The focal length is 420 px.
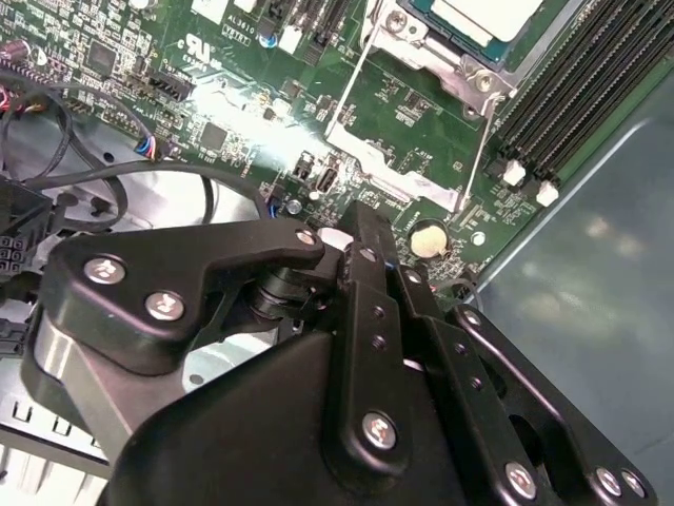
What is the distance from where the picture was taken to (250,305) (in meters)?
0.109

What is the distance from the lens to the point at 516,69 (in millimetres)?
182

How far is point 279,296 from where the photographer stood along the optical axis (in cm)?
10.8

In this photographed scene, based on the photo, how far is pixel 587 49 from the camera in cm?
17.7

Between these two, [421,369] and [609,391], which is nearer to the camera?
[421,369]

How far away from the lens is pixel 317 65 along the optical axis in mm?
187

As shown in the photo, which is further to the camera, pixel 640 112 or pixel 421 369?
pixel 640 112

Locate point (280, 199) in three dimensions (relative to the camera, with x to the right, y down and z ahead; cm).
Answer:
(-2.9, -2.7, 22.2)

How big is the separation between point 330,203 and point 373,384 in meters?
0.159

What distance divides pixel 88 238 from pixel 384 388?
58mm

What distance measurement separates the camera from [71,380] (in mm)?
68

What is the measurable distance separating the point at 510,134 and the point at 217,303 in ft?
0.531

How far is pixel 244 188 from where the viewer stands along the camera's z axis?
0.205 meters

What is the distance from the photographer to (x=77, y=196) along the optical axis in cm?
24.5

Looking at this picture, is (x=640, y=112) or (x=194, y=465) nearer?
(x=194, y=465)

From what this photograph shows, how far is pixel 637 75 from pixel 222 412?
0.710 ft

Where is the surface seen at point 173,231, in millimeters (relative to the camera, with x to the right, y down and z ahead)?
(-34, -4, 87)
